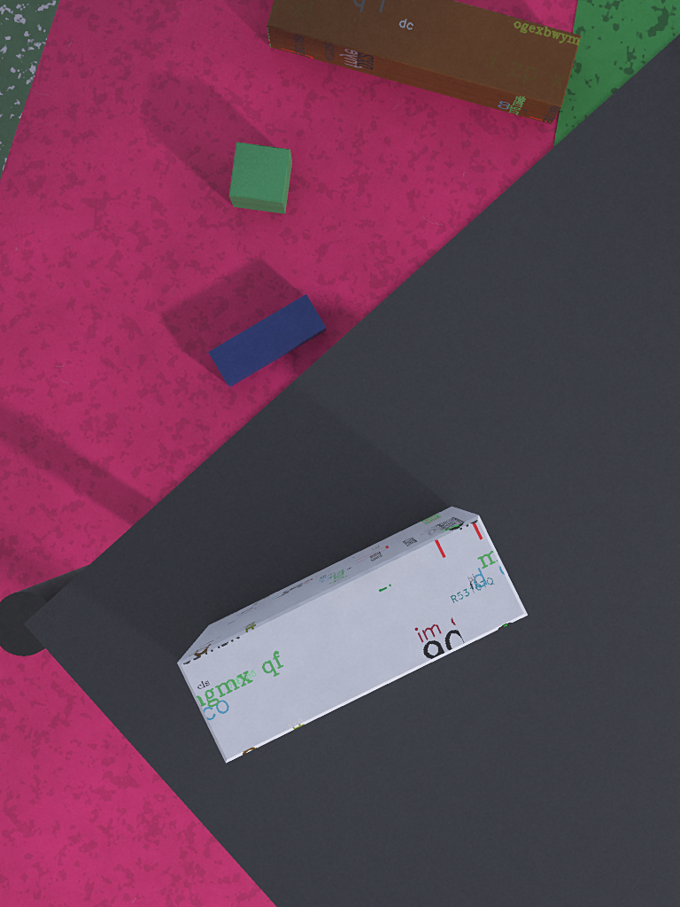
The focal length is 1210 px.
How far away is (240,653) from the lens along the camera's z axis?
0.298m

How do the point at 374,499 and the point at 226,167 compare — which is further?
the point at 226,167

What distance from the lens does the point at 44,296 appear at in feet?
2.561

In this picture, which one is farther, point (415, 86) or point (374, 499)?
point (415, 86)

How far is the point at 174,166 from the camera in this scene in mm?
782

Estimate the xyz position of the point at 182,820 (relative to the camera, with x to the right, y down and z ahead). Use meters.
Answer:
(-0.101, 0.236, 0.776)

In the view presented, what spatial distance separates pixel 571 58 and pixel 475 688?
19.57 inches

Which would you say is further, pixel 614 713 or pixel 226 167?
pixel 226 167

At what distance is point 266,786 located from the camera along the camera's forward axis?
37.2 cm

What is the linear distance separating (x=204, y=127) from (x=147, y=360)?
0.155m

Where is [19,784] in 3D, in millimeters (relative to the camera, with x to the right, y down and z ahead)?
(-206, 212, 776)

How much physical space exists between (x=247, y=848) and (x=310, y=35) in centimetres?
53.1

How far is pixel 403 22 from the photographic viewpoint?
0.744 metres

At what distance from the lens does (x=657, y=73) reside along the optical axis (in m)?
0.375

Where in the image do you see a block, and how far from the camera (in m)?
[267,340], 0.761 m

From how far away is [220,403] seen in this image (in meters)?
0.780

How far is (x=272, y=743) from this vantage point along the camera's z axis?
1.220 ft

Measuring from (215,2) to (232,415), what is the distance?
268 mm
